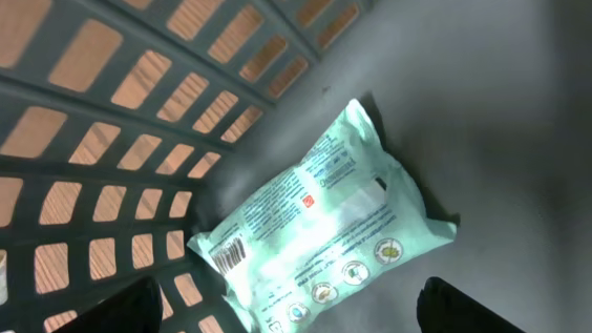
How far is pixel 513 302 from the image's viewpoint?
0.16m

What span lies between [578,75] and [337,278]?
14.4cm

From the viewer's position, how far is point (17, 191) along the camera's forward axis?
5.03 inches

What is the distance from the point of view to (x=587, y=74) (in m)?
0.15

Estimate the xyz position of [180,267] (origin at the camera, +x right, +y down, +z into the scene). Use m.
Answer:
(-0.068, 0.059, 0.198)

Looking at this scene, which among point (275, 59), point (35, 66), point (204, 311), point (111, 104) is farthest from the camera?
point (204, 311)

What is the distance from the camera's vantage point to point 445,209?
0.559ft

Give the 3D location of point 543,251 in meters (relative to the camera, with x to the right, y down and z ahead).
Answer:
(0.112, 0.039, 0.155)

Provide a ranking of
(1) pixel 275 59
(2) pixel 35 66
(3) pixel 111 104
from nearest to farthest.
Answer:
(2) pixel 35 66, (3) pixel 111 104, (1) pixel 275 59

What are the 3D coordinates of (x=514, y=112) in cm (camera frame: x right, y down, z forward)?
(10.4, -2.5, 16.4)

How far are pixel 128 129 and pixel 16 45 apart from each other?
5.3 centimetres

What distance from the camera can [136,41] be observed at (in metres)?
0.12

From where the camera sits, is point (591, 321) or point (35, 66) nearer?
point (35, 66)

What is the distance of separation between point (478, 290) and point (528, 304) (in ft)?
0.07

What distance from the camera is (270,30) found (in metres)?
0.15

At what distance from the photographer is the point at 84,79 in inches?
4.53

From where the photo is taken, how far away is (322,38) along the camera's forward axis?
174 millimetres

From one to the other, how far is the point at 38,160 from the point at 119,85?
0.04m

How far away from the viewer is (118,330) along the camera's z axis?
7.5 centimetres

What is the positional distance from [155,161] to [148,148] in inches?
0.41

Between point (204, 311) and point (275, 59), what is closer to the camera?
point (275, 59)

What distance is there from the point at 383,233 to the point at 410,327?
0.06 meters

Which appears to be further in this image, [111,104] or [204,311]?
[204,311]
